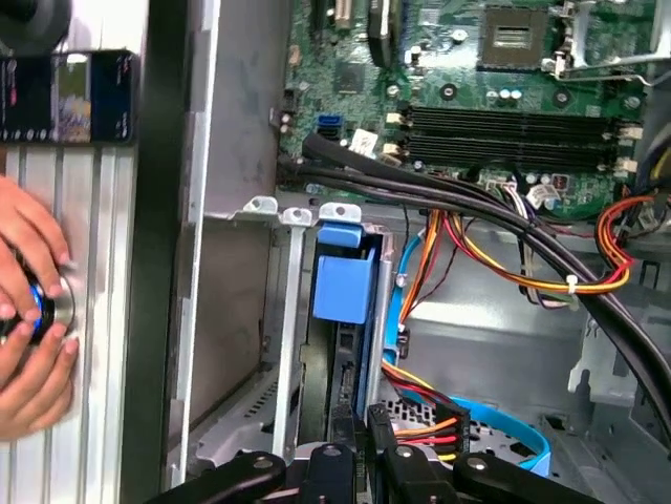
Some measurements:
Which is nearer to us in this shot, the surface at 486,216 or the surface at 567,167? the surface at 486,216
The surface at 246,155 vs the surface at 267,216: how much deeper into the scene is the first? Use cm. approx. 8.4 cm
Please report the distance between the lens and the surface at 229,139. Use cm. approx. 24.3 cm
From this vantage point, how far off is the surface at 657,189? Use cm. approx. 26.0 cm
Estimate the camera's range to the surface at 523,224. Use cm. approx. 23.0 cm
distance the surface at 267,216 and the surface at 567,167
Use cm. approx. 21.0 cm
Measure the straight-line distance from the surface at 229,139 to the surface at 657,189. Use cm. approx. 26.9 cm
